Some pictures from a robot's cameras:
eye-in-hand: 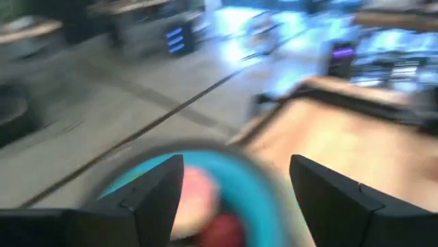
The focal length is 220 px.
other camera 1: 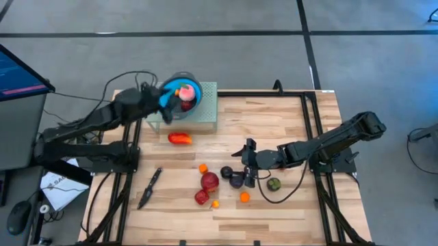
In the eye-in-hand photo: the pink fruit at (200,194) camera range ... 23cm
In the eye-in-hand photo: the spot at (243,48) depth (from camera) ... 348cm
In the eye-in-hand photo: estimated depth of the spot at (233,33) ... 418cm
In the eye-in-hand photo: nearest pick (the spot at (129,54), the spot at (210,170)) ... the spot at (210,170)
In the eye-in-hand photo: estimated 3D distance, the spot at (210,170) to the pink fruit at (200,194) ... 4cm
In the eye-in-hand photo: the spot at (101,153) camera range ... 188cm
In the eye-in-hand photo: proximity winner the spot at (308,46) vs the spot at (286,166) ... the spot at (286,166)
